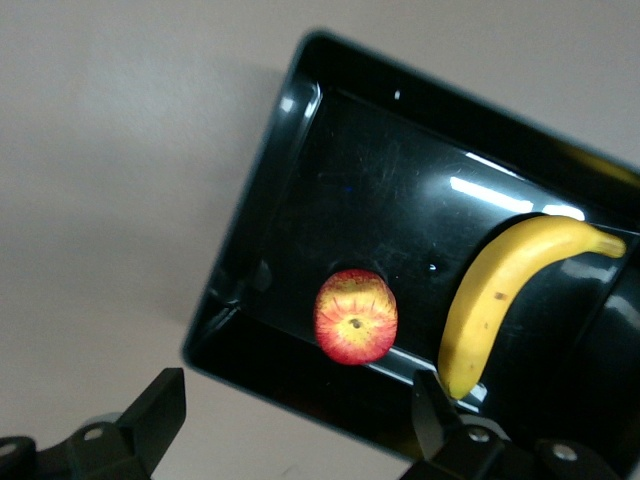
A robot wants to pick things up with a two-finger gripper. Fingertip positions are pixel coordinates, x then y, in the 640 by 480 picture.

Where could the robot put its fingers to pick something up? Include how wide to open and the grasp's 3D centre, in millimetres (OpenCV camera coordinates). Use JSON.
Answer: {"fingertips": [[303, 315], [407, 312]], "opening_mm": 86, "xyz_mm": [27, 58, 323]}

